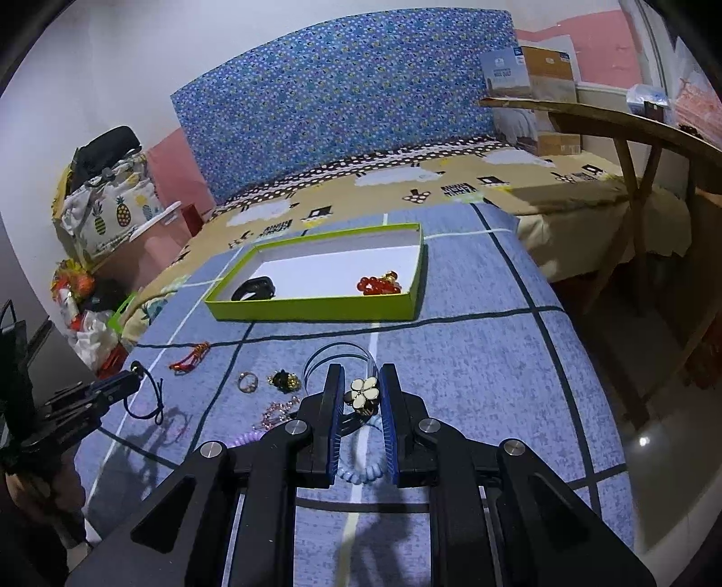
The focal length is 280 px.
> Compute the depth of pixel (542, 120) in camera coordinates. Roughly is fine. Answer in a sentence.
It's roughly 79 cm from the lens.
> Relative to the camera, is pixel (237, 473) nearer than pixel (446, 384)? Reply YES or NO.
YES
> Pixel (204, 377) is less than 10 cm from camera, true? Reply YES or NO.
NO
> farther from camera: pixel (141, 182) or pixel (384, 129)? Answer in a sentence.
Pixel (384, 129) is more distant.
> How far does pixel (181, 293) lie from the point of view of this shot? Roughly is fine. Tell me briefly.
About 47 cm.
